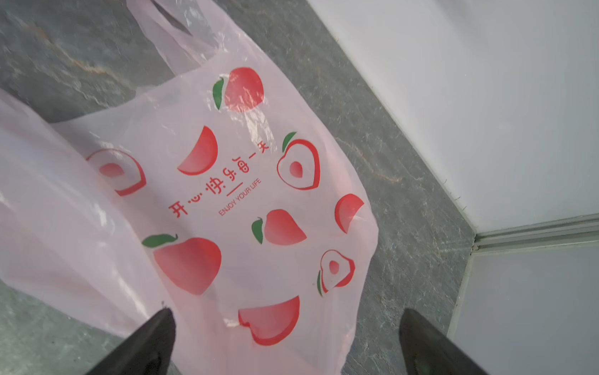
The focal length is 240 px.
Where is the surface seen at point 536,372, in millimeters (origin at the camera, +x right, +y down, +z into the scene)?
(323, 238, 346)

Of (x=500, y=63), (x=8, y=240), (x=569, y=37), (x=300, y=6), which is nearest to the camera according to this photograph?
(x=8, y=240)

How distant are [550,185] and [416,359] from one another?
0.584 m

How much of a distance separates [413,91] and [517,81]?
0.162m

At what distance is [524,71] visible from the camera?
1.372 ft

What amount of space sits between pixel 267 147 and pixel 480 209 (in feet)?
1.714

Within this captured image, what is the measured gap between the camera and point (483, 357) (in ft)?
1.281

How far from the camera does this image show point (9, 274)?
17.8 centimetres

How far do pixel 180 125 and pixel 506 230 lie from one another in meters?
0.681

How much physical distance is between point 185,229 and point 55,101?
0.183 m

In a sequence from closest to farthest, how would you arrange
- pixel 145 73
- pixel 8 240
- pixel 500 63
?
pixel 8 240 → pixel 145 73 → pixel 500 63

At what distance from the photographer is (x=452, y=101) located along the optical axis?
49.7 centimetres

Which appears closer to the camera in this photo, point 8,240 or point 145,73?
point 8,240

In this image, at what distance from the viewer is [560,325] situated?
37.4cm

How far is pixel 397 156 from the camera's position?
504 mm

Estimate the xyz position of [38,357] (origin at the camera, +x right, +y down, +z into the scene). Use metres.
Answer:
(-0.210, 0.127, 0.179)

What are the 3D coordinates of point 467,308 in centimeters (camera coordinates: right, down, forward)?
(31.0, 21.1, 46.4)

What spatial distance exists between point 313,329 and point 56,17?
461mm

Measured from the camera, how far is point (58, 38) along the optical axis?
0.835 ft

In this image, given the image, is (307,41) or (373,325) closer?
(373,325)

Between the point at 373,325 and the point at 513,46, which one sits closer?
the point at 373,325

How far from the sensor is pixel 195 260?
257 millimetres

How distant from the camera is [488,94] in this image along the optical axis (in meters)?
0.461
